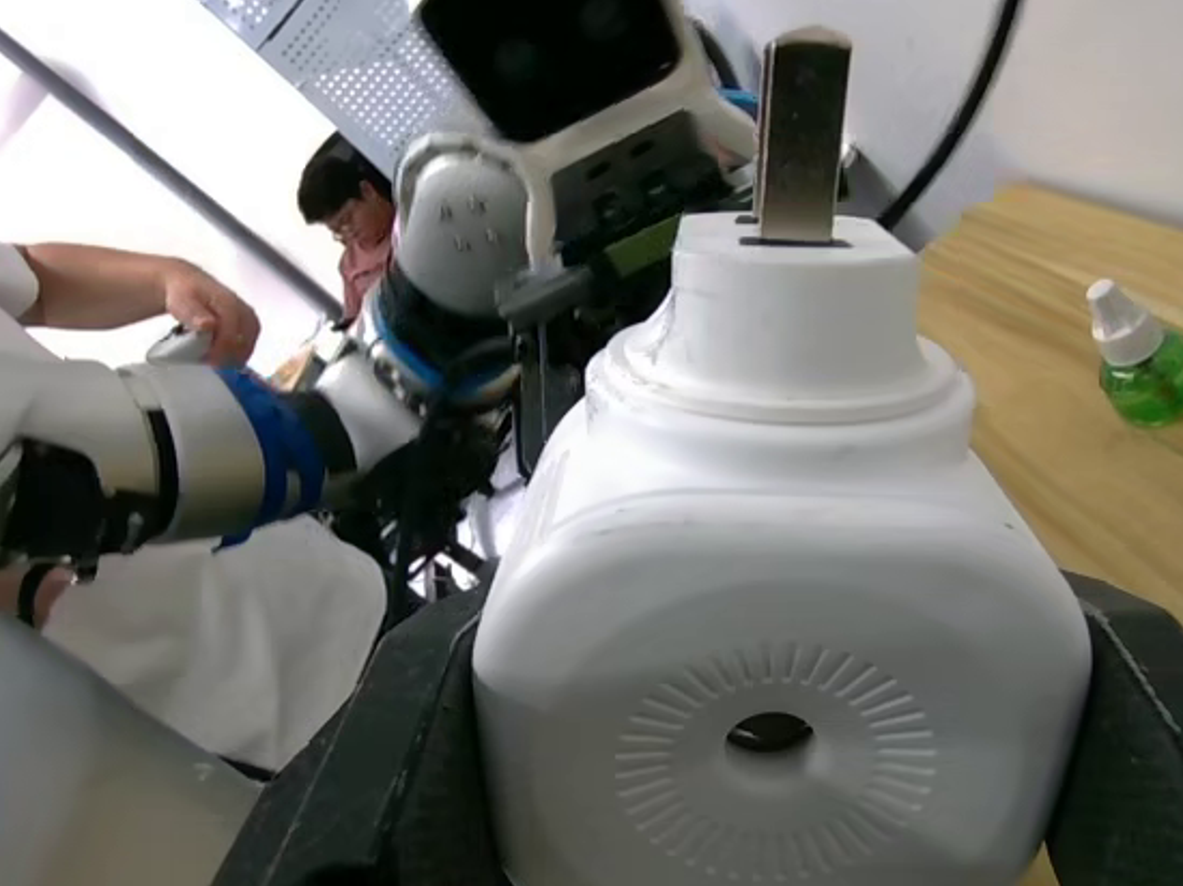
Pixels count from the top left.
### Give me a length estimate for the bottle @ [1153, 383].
~8.3 cm

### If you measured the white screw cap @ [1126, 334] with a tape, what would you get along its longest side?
~4.4 cm

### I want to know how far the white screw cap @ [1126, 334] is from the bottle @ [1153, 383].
~3.1 cm

